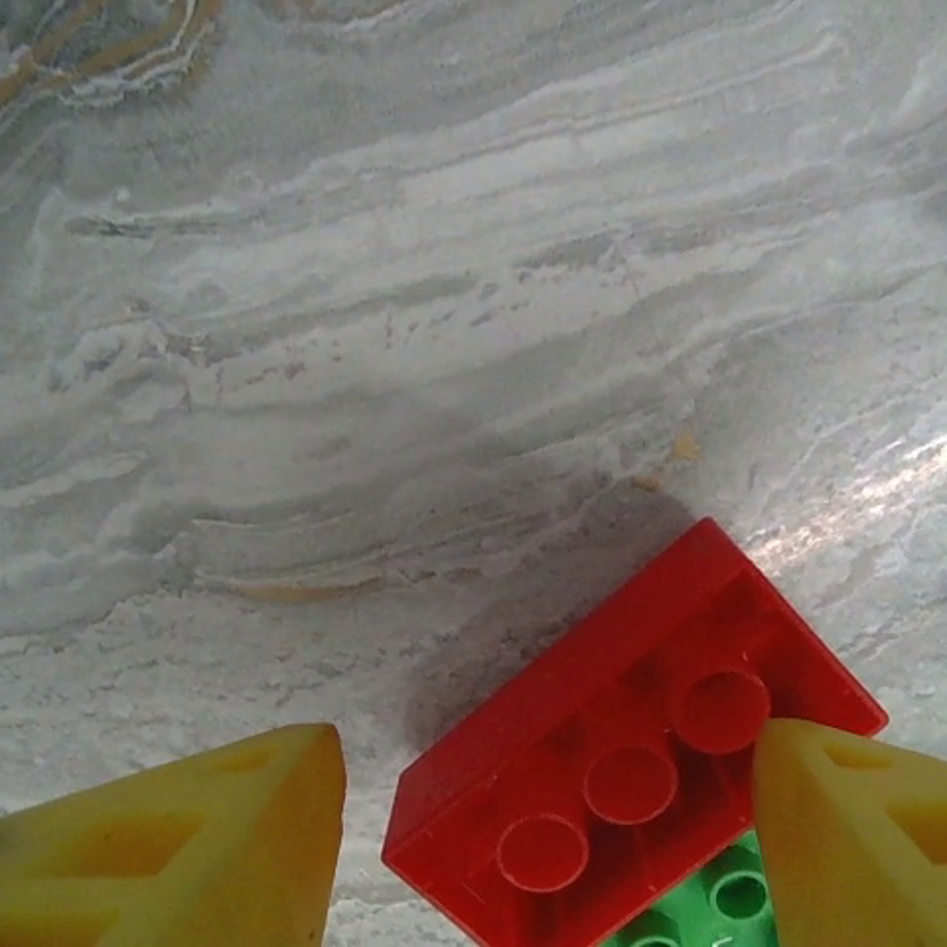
In order to align with the green brick located at (x=715, y=908), should the arm translate left or right?
A. left B. right
Answer: B
Report the depth value at the green brick located at (x=715, y=908).
A. 5.2 cm B. 24.9 cm C. 11.3 cm D. 54.6 cm
Answer: C
